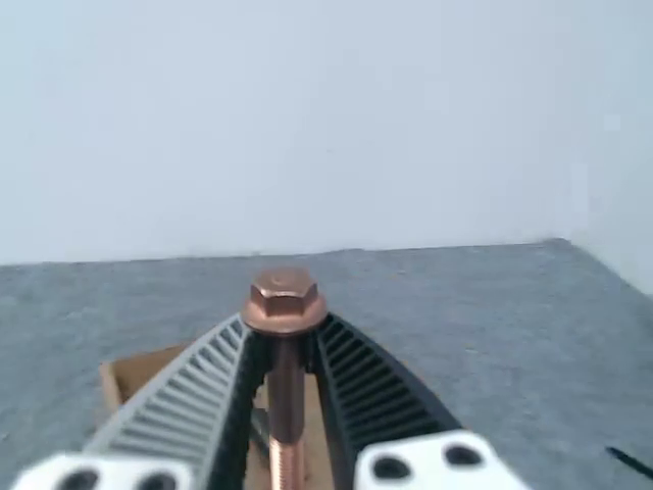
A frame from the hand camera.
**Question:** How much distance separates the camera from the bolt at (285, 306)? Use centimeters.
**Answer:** 10.9 centimeters

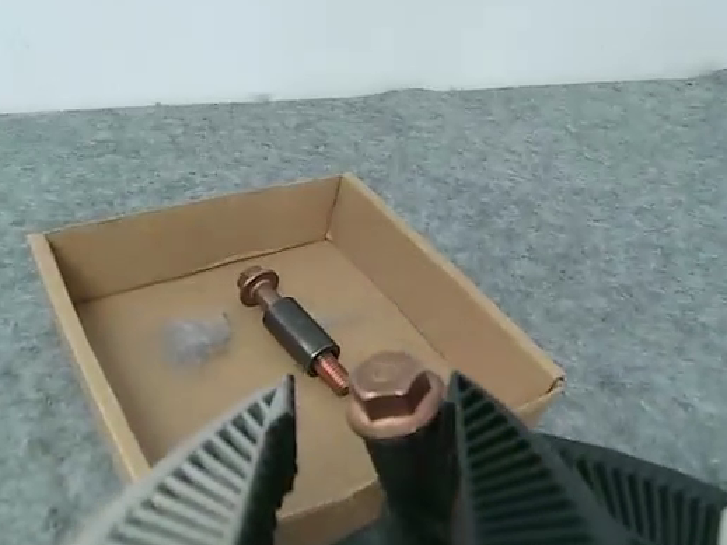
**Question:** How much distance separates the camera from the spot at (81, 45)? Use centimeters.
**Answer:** 37.7 centimeters

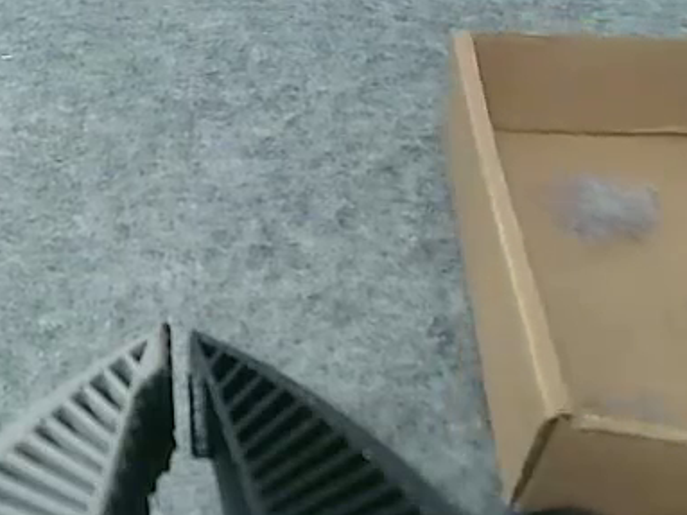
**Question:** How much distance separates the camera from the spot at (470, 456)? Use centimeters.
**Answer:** 21.2 centimeters

